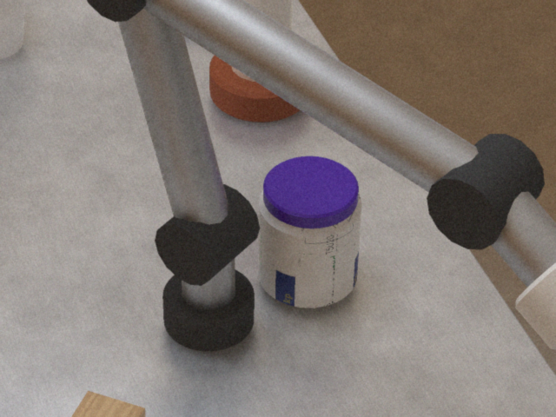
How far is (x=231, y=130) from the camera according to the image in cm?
155.7

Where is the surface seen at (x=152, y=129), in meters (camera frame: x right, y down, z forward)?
(-0.093, -0.059, 1.238)

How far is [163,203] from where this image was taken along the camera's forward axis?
4.846 feet

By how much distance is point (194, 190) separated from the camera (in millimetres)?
1257

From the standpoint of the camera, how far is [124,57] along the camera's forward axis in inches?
64.62

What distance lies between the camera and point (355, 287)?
1.399 metres

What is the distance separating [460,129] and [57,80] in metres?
1.374

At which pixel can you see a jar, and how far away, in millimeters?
[309, 232], 1321 millimeters

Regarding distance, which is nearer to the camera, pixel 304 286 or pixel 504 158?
pixel 504 158

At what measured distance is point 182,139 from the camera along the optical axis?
1.234 meters

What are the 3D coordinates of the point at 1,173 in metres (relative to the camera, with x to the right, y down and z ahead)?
(-0.250, -0.032, 1.505)

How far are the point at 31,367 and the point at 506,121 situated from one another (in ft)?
5.593

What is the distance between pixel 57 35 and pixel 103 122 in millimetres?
152

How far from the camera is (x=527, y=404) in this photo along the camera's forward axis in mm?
1303

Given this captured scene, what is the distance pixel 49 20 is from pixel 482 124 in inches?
52.70

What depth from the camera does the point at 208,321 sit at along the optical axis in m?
1.318

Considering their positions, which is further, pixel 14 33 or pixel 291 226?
pixel 14 33

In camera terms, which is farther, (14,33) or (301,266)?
(14,33)
